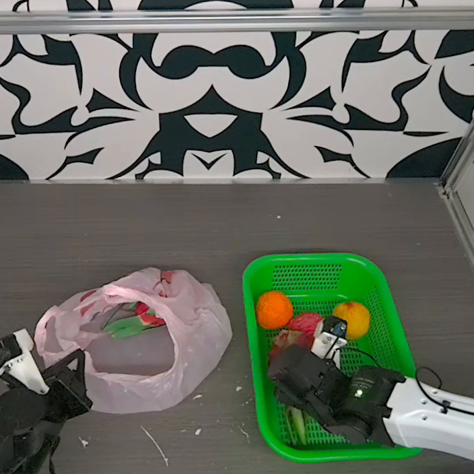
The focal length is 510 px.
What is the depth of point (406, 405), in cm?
55.9
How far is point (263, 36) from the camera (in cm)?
100.7
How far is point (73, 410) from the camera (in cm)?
68.4
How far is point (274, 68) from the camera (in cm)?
106.1
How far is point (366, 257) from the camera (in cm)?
98.0
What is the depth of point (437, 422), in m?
0.531
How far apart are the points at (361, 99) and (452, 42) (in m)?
0.201
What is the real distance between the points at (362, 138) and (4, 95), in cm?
82.0
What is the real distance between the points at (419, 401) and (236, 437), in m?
0.388
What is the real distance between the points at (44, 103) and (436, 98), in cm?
86.3
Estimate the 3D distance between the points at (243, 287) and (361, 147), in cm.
52.3
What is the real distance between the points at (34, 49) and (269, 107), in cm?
51.2
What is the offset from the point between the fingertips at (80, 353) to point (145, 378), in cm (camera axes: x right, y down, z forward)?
9.8, 3.6, -0.7
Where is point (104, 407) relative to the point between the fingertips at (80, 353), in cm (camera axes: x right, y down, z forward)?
2.6, 10.4, 6.7
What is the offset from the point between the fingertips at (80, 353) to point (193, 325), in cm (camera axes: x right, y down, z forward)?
17.2, -2.9, 7.0
